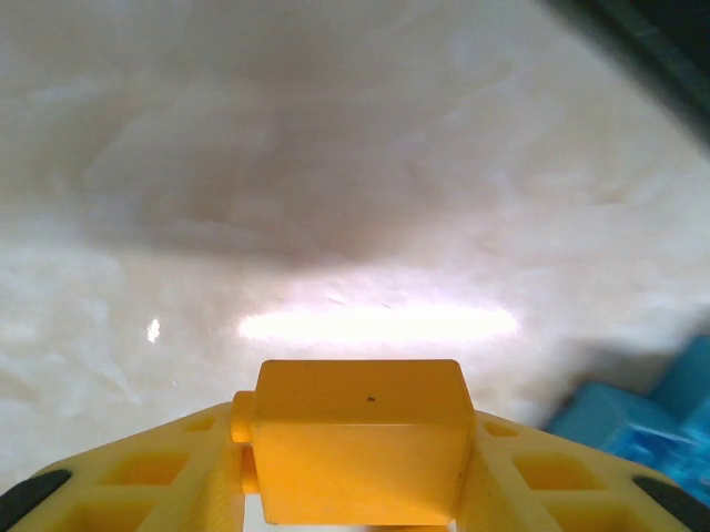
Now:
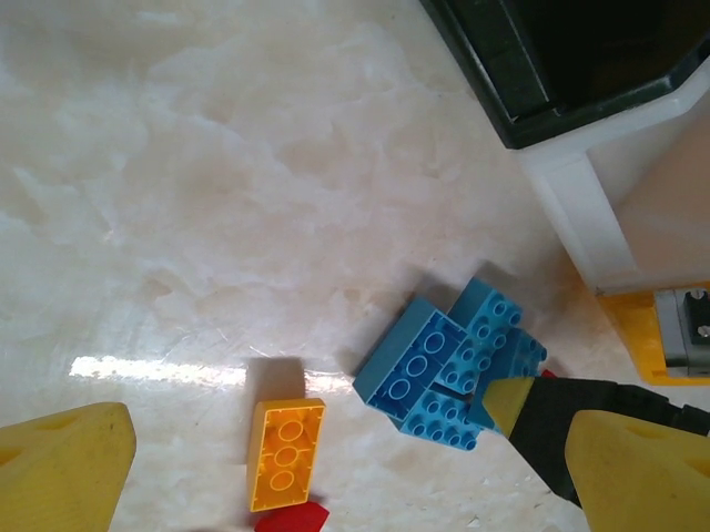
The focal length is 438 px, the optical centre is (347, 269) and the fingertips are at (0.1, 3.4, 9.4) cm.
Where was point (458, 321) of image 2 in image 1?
[670, 409]
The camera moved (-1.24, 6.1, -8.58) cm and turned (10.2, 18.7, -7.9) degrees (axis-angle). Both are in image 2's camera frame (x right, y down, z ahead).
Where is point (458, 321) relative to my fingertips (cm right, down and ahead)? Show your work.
Same point in image 1: (670, 409)
Lens distortion: small
Without the rotation = (670, 409) rotated by (-10.2, -18.7, 7.9) degrees = (478, 502)
Disparity in y = 502 − 321 = 181 px
Pixels from centre = 502 − 269 = 233 px
Depth = (focal length × move down − pixels from centre × move ahead) ÷ disparity = (438 × 6.1 − 233 × (-8.58)) ÷ 181 = (2671.8 − (-1999.14)) ÷ 181 = 4670.94 ÷ 181 = 25.8 cm
Right of the camera = (x − centre x) × depth ÷ focal length = (458 − 347) × 25.8 ÷ 438 = 6.5 cm
Down from the camera = (y − centre y) × depth ÷ focal length = (321 − 269) × 25.8 ÷ 438 = 3.1 cm
Offset = (right, down, depth) − fingertips = (6.5, 3.1, 25.8) − (0.1, 3.4, 9.4) = (6.4, -0.3, 16.4) cm
Between the fingers? no
